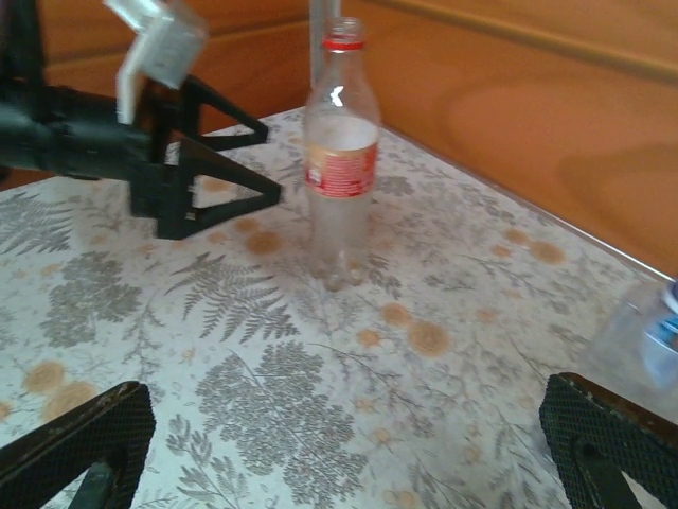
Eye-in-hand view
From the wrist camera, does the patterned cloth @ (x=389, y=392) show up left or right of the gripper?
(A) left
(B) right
B
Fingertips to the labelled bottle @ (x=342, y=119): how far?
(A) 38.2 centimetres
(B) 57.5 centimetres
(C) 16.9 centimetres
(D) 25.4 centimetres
D
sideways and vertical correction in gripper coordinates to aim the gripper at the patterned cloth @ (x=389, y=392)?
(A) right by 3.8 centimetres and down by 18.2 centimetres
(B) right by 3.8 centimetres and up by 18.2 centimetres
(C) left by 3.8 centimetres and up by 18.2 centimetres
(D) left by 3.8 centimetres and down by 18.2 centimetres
A
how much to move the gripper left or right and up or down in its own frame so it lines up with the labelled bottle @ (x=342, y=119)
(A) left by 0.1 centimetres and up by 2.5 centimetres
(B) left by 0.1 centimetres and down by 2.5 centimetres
A
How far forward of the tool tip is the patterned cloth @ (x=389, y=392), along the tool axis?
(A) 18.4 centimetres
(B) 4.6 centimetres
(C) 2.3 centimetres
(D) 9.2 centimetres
A
